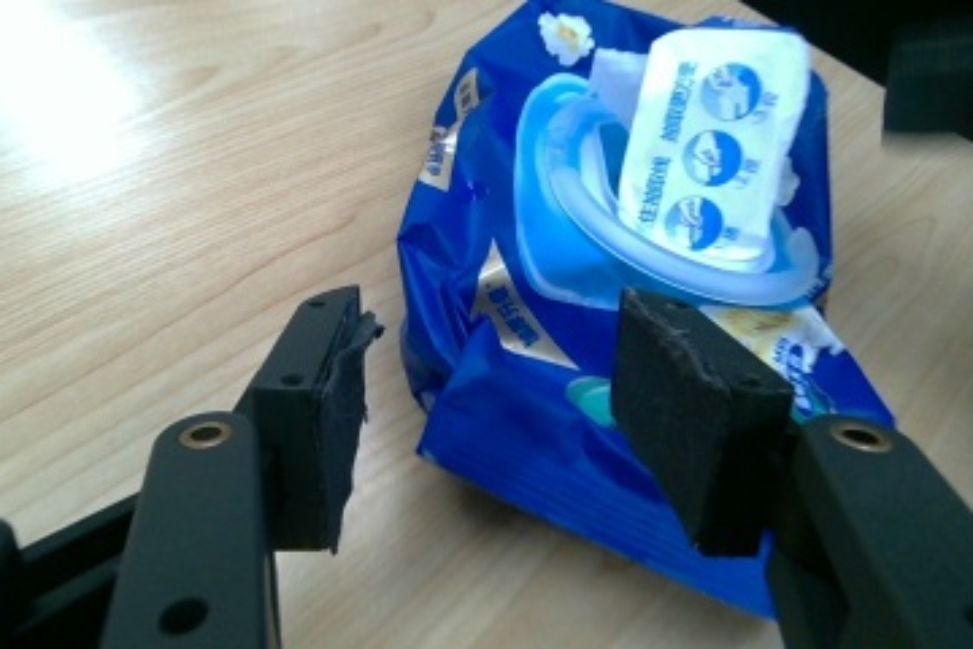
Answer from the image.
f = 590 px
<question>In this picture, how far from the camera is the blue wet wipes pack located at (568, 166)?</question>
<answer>16.0 cm.</answer>
